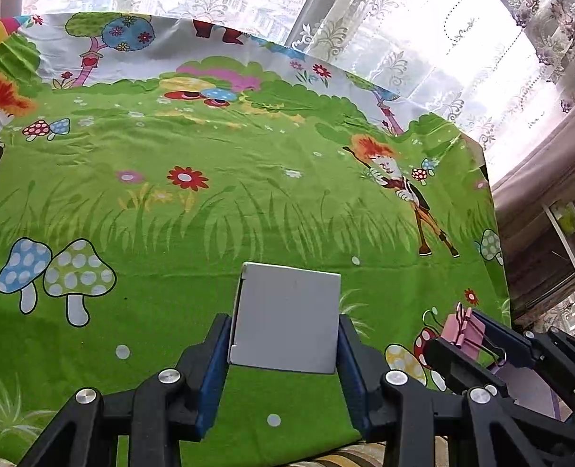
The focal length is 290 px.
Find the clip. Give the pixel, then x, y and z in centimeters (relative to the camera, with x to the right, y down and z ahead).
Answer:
(468, 334), at (10.2, 5.5, 13.4)

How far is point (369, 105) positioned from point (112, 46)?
0.53 metres

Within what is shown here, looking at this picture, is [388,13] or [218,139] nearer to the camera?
[218,139]

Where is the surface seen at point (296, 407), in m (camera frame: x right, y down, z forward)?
(0.007, 0.124, 0.183)

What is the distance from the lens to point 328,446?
17.2 cm

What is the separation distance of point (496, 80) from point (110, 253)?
41.71 inches

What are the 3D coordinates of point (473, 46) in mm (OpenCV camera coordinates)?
(495, -502, 537)

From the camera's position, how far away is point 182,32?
411 mm

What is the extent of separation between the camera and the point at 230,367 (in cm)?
18.4

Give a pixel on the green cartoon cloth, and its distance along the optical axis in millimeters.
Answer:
[191, 211], 249 millimeters

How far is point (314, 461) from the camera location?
0.502 feet

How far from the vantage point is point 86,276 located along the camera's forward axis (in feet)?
0.57

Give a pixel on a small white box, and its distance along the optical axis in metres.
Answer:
(286, 318), 0.105 metres

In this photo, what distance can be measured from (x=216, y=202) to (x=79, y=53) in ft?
1.25

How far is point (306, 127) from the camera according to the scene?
1.414 ft

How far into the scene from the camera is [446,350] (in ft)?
0.41

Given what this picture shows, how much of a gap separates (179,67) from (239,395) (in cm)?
48.1

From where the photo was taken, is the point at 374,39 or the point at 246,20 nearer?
the point at 246,20

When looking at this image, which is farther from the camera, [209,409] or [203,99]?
[203,99]

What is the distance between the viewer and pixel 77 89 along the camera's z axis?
28.9 centimetres
